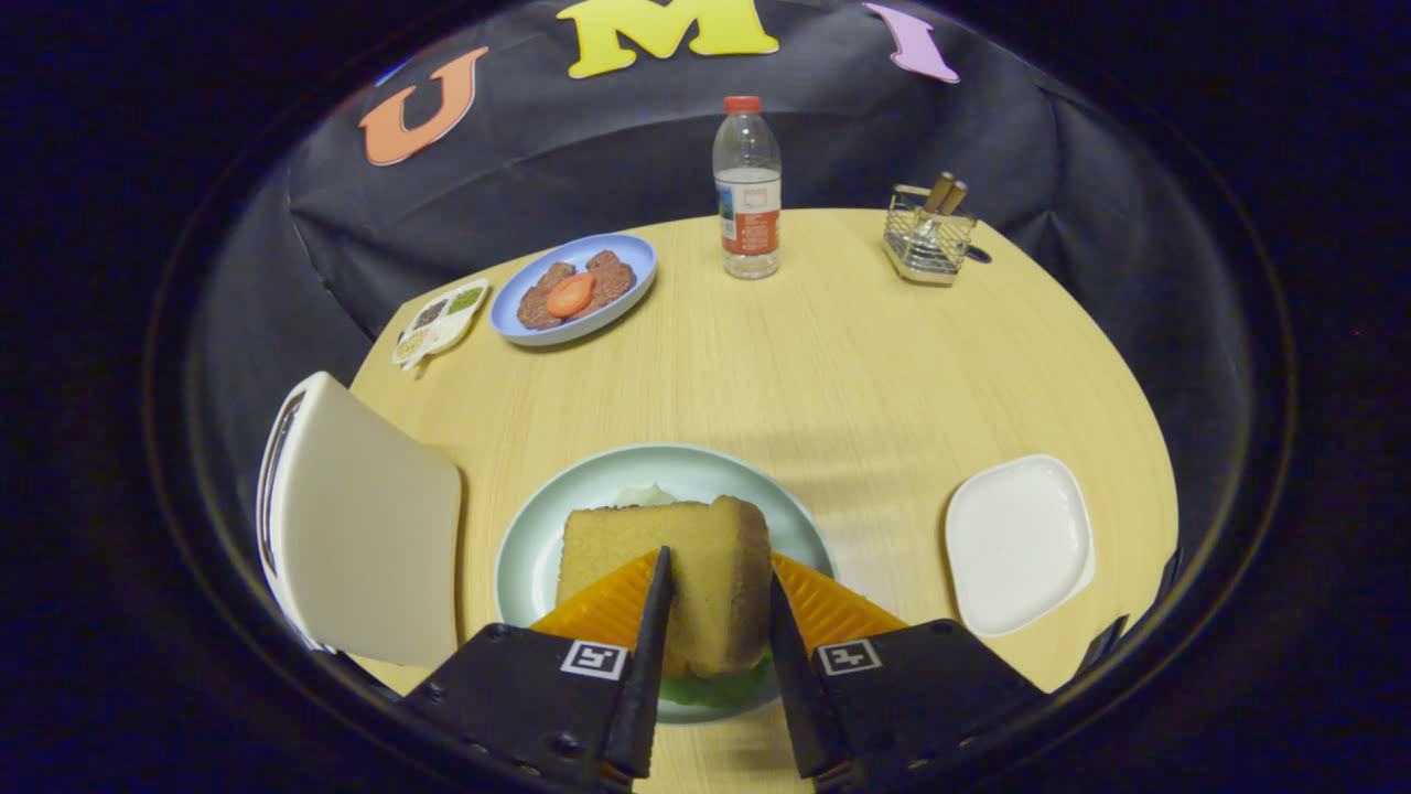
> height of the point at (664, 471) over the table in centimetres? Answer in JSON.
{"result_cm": 1.6}
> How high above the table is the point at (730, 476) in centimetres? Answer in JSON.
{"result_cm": 1.9}
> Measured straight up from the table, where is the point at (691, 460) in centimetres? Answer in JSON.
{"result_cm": 2.4}
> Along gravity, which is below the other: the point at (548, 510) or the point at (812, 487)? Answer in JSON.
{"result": "point at (812, 487)"}
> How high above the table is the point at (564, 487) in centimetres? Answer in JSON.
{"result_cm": 2.4}
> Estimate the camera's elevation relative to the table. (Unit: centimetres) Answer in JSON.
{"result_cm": 22.1}
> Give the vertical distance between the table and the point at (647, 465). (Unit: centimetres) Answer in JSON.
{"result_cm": 2.0}
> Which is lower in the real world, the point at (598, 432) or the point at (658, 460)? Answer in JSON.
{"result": "point at (598, 432)"}
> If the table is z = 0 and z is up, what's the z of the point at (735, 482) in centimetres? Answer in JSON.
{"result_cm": 1.7}
